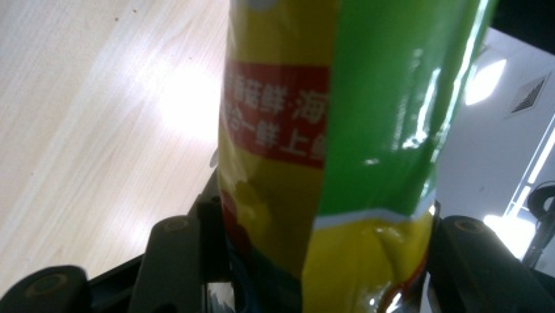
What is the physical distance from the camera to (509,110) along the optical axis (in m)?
1.835

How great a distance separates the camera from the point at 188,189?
0.468 m

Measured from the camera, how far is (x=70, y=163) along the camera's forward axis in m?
0.213

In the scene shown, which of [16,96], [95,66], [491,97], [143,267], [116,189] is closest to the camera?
[143,267]

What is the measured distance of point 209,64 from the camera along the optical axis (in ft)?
1.099

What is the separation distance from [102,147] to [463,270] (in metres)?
0.260

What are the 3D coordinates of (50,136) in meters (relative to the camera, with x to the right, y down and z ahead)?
(-0.150, -0.013, 0.187)

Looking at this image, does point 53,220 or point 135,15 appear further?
point 53,220

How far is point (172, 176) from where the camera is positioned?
1.276 feet

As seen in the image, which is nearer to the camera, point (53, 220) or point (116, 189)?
point (53, 220)

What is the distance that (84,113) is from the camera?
203 mm

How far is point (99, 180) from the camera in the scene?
0.833 feet

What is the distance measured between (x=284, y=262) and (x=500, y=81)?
98.50 inches

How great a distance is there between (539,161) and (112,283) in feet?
7.136

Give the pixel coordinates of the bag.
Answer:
(315, 151)

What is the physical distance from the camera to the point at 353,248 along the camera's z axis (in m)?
0.061

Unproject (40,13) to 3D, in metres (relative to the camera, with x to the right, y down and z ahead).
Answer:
(-0.123, -0.074, 0.147)
